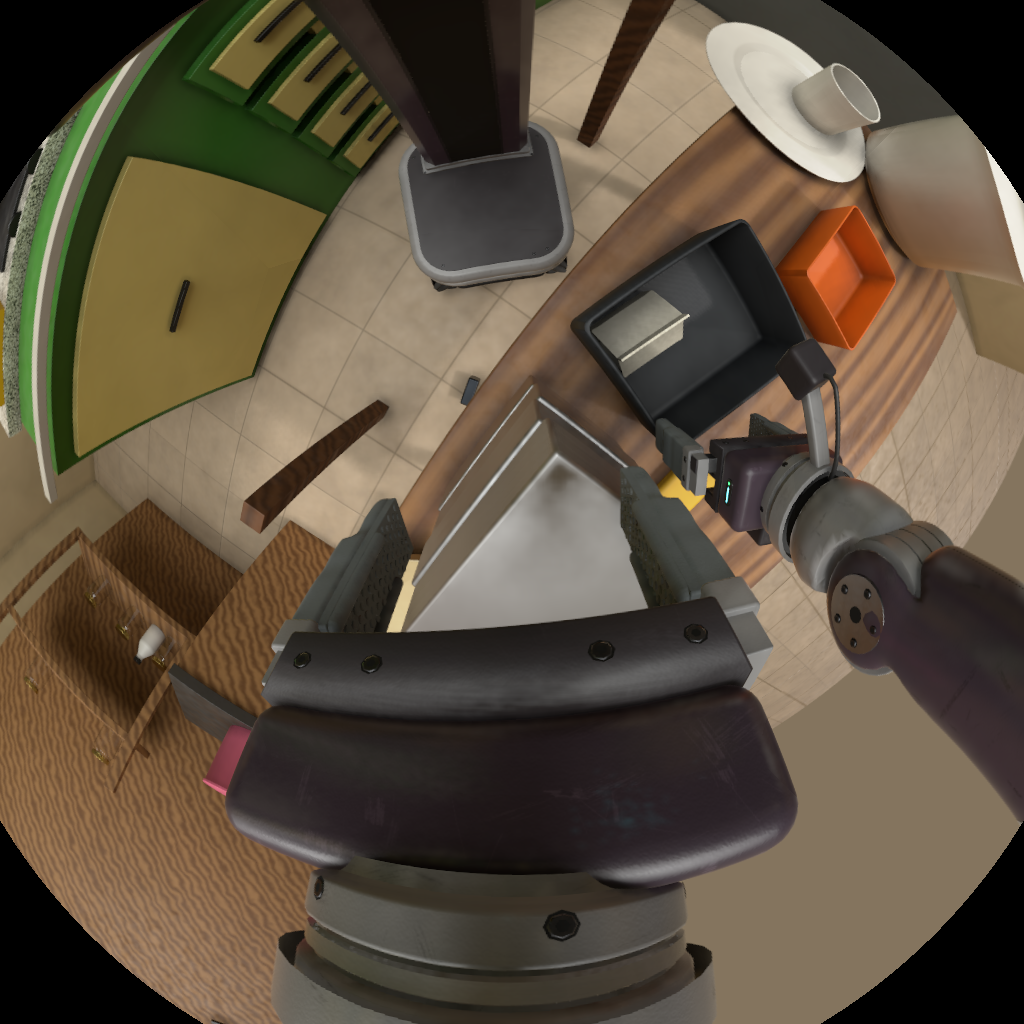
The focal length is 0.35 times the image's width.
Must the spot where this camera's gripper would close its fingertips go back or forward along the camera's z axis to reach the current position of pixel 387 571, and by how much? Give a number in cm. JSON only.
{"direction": "back", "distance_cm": 2.2}

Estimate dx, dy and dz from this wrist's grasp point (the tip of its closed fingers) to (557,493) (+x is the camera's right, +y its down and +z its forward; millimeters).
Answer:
(23, -8, 18)

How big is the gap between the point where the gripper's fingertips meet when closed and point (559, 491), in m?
0.031

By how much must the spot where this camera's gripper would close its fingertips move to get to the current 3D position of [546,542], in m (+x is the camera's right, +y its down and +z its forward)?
(0.019, 0.016, 0.032)

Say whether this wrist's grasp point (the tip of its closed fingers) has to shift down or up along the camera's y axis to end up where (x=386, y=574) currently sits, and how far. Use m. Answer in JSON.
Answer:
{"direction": "down", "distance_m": 0.025}

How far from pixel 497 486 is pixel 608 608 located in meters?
0.101

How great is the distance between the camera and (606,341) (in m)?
0.301

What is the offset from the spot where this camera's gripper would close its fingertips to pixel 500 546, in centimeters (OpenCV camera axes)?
(-0.5, 1.9, 3.4)

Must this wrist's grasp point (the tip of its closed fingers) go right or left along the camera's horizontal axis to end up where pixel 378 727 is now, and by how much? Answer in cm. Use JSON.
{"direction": "left", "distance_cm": 2.1}

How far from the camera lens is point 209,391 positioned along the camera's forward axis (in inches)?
32.63

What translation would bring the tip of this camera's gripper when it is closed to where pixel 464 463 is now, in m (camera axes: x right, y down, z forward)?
(-0.053, -0.055, 0.251)

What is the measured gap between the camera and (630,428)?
1.299 feet

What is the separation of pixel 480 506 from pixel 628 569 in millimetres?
99

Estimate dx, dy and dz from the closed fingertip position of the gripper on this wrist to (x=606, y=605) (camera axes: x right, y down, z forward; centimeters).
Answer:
(5.9, 5.7, 5.6)

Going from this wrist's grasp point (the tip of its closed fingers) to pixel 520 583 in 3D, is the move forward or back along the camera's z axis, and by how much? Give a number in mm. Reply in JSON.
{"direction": "forward", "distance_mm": 47}

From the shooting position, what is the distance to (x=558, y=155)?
558 millimetres

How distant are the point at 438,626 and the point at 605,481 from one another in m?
0.137

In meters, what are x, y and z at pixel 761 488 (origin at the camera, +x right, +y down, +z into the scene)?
(0.152, -0.014, 0.183)

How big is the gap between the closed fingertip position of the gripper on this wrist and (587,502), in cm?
4.3

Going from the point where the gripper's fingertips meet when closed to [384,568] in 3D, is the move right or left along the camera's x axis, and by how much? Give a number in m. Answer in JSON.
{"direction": "left", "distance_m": 0.048}
